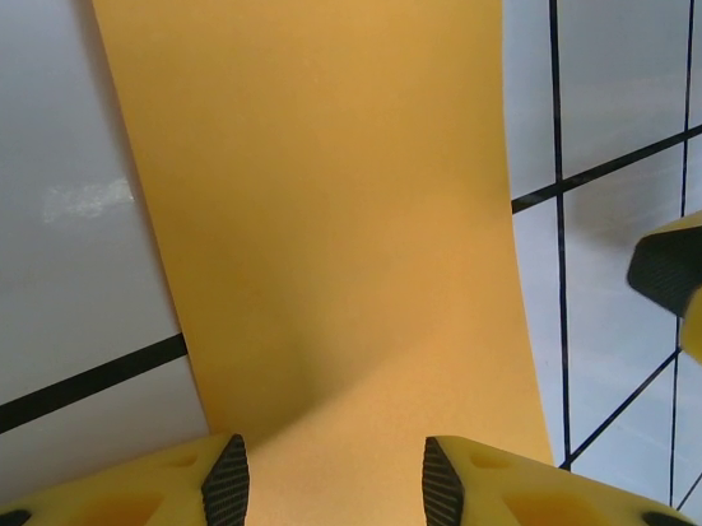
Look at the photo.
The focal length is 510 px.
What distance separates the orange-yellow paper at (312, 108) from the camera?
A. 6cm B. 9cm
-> B.
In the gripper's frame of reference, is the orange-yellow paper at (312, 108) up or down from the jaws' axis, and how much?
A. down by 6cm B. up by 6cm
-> B.
